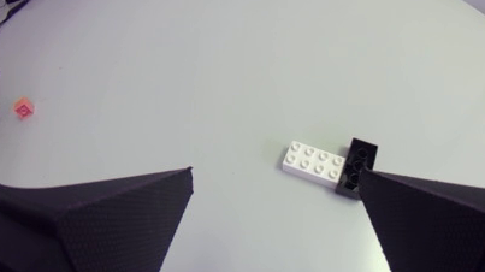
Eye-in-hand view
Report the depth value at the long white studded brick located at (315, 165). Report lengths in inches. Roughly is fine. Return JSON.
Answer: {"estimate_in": 11}
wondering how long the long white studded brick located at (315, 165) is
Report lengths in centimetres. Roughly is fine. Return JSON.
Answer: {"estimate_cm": 6}
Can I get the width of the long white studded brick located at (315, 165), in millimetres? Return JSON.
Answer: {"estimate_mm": 33}
